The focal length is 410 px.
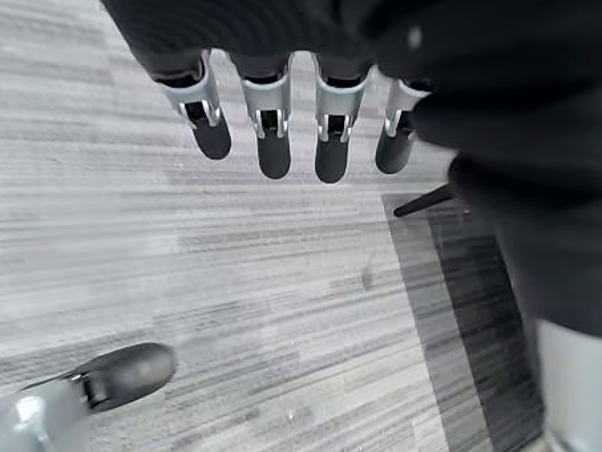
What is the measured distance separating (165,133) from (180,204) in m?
0.12

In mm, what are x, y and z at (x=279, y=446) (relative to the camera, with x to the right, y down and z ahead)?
(-34, 357, 675)

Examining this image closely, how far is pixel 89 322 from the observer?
577mm

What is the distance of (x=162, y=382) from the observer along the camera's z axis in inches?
23.28

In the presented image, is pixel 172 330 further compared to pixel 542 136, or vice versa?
pixel 172 330

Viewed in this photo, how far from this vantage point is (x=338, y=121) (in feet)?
0.56

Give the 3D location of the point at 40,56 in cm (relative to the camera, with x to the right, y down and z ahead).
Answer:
(-38.8, -25.3, 63.2)

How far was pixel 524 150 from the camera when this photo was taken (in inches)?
2.42

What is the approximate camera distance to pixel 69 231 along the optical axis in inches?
23.32

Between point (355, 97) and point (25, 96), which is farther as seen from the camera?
point (25, 96)

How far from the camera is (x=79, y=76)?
65.2 cm

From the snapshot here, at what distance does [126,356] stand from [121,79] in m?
0.44

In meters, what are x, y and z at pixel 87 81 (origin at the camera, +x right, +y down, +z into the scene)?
(-0.332, -0.224, 0.656)

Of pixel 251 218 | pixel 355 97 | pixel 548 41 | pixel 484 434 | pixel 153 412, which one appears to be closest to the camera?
pixel 548 41

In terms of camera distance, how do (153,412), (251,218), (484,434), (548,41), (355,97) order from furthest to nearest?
(484,434) → (251,218) → (153,412) → (355,97) → (548,41)

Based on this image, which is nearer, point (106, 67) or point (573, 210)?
point (573, 210)

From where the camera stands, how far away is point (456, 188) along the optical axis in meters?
0.09

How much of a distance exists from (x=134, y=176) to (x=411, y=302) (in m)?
0.62

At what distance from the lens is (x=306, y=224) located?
80.5 centimetres

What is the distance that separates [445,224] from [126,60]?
791 mm

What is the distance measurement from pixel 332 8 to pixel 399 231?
912 mm

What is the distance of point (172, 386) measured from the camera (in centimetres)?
60.9

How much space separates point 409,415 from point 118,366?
1.888ft
